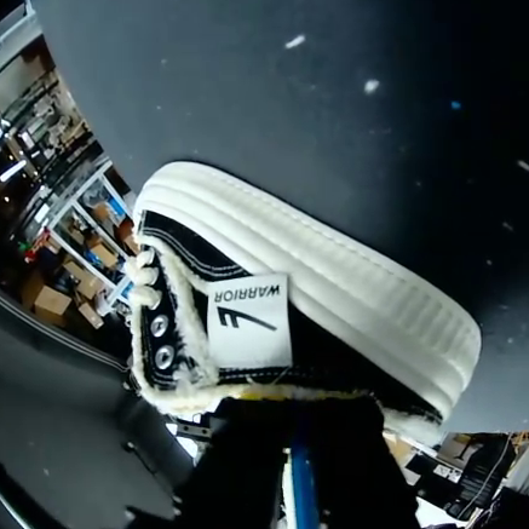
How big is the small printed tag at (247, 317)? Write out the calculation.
True size: about 3.5 cm
Endpoints: (246, 278), (250, 368)
Size in the image = sqrt((250 - 246)^2 + (368 - 278)^2) = 90 px
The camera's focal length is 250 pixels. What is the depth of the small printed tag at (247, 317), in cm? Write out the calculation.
Distance = focal length * true size / size in the image = 250 * 3.5 / 90 = 9.7 cm
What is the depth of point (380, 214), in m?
0.078
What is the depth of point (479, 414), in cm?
14.6
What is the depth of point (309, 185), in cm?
9.0
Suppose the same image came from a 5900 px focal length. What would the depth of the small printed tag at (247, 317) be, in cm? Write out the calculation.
Distance = focal length * true size / size in the image = 5900 * 3.5 / 90 = 229.4 cm
